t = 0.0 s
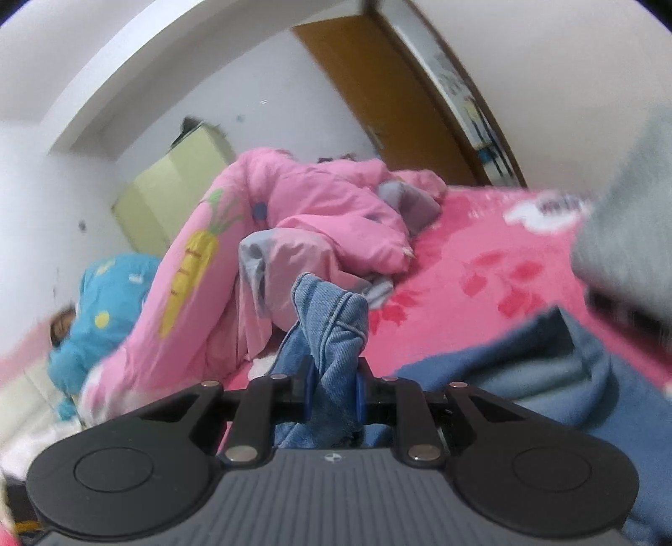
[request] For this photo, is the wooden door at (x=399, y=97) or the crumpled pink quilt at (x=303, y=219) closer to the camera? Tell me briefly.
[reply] The crumpled pink quilt, by the look of it.
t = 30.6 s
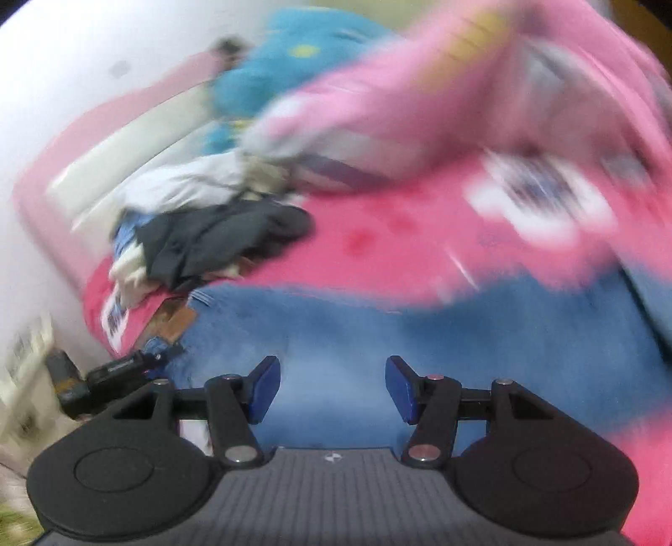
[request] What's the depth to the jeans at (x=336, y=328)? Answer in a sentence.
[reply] Its depth is about 0.33 m.
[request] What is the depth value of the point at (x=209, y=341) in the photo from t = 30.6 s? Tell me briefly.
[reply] Roughly 0.38 m from the viewpoint.
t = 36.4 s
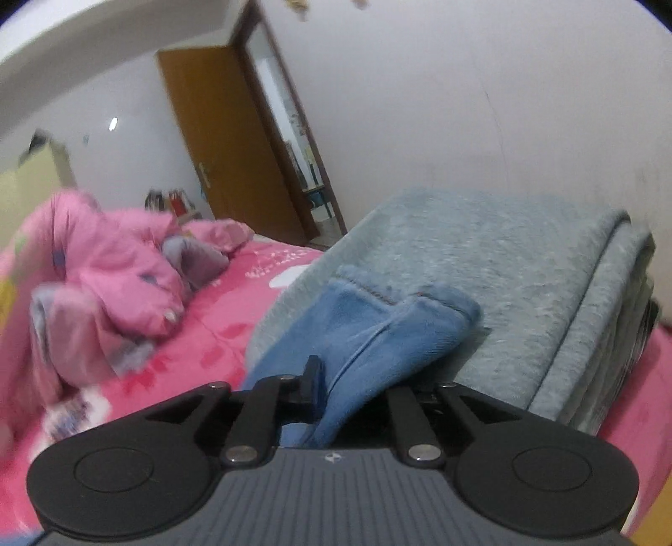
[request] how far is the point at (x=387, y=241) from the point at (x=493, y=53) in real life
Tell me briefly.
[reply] Looks like 0.96 m.
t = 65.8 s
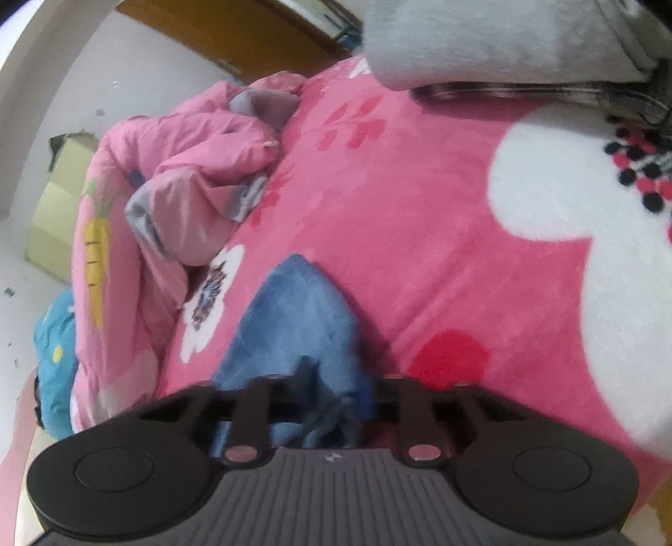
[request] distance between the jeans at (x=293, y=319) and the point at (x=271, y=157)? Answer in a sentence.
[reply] It's about 0.44 m.
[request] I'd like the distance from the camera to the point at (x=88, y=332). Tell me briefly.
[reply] 0.49 m from the camera.
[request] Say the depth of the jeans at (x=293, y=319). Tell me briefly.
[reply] Depth: 0.20 m.
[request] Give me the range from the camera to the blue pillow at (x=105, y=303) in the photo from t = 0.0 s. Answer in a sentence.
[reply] The blue pillow at (x=105, y=303) in the photo from t = 0.0 s sits about 0.85 m away.
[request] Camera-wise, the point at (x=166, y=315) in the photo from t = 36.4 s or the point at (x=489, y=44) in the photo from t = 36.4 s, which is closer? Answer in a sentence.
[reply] The point at (x=166, y=315) in the photo from t = 36.4 s is nearer.
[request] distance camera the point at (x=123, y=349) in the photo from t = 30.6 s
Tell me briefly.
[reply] 0.51 m or so.
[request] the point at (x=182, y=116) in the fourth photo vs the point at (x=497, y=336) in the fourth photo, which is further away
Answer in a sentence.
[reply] The point at (x=182, y=116) in the fourth photo is further away.
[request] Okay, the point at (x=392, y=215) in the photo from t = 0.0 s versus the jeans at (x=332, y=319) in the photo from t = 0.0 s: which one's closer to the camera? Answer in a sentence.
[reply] That would be the jeans at (x=332, y=319) in the photo from t = 0.0 s.
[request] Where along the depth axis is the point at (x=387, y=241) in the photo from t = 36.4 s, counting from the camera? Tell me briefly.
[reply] 0.20 m, roughly.
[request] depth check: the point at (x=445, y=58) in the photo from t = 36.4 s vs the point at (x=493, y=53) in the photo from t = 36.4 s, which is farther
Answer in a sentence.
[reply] The point at (x=445, y=58) in the photo from t = 36.4 s sits farther back.
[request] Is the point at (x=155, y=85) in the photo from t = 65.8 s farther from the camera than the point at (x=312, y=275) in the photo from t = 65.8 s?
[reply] Yes
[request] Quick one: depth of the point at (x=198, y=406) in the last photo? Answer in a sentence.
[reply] That's 0.07 m.
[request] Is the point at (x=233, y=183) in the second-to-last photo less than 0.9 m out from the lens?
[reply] No
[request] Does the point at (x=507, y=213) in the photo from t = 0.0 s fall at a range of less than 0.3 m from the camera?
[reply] No
